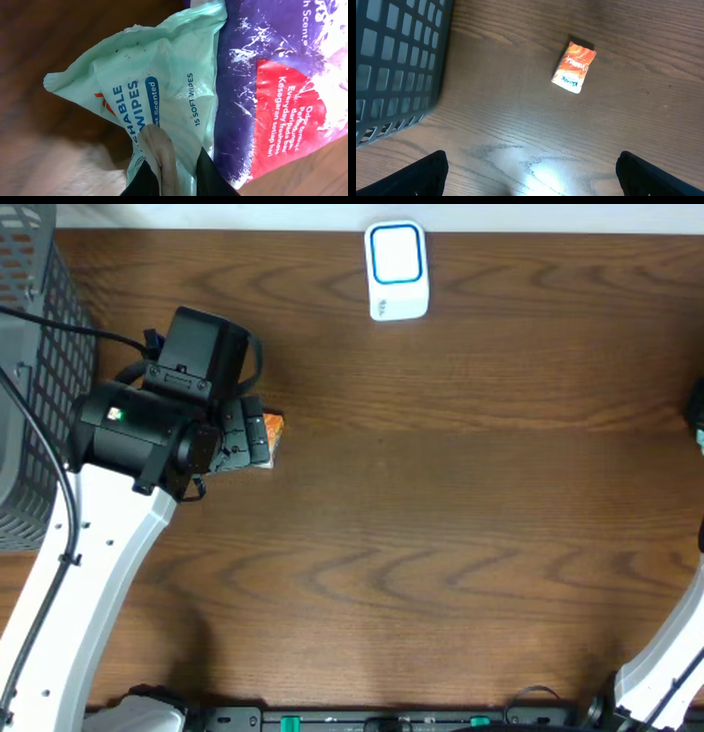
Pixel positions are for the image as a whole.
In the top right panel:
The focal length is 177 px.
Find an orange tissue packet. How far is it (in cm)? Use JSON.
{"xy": [574, 67], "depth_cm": 28.6}
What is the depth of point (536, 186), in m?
0.331
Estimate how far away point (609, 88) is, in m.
0.314
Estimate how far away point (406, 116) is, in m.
0.251
